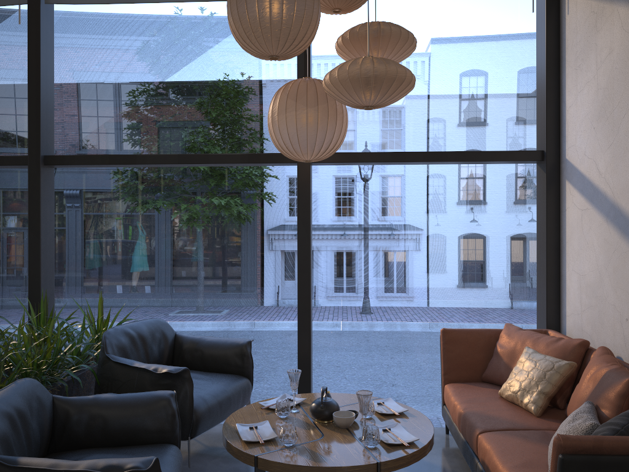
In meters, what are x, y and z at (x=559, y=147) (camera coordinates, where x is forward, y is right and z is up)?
(3.96, 1.78, 0.64)

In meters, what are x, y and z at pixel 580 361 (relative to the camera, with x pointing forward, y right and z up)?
(3.21, 1.57, -0.74)

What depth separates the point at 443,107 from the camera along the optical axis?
420 cm

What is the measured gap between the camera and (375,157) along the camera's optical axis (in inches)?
161

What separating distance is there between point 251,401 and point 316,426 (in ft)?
5.22

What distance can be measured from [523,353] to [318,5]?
2.36 metres

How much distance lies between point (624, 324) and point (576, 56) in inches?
71.7

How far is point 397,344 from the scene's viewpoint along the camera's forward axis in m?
4.22

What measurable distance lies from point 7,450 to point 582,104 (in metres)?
3.73

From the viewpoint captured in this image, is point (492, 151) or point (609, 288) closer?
point (609, 288)

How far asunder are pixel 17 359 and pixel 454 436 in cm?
265

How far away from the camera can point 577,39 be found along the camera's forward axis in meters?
3.66

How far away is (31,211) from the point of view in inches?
164

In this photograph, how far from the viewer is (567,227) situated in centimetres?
383

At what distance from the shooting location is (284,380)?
4265mm

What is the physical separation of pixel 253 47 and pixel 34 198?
2.47m

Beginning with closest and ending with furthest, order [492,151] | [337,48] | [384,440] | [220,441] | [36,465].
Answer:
[36,465]
[384,440]
[337,48]
[220,441]
[492,151]

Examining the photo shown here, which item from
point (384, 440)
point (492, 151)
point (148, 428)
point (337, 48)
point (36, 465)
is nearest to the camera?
point (36, 465)

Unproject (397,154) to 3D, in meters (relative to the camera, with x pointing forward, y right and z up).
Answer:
(4.07, 0.62, 0.61)

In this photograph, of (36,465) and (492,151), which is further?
(492,151)

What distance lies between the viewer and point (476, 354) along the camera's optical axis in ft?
12.6

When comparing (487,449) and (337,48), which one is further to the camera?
(337,48)

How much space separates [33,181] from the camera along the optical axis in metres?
4.16
